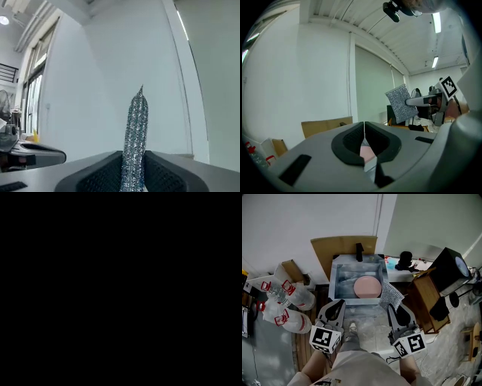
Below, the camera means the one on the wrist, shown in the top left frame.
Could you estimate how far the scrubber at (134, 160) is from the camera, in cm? 9.4
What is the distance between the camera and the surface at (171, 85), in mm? 715
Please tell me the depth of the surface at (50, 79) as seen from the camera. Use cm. 183.2
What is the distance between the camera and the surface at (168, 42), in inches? 30.7
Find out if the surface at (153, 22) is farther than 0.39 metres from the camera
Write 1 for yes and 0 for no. 1
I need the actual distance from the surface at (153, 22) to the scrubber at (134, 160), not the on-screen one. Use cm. 111.7
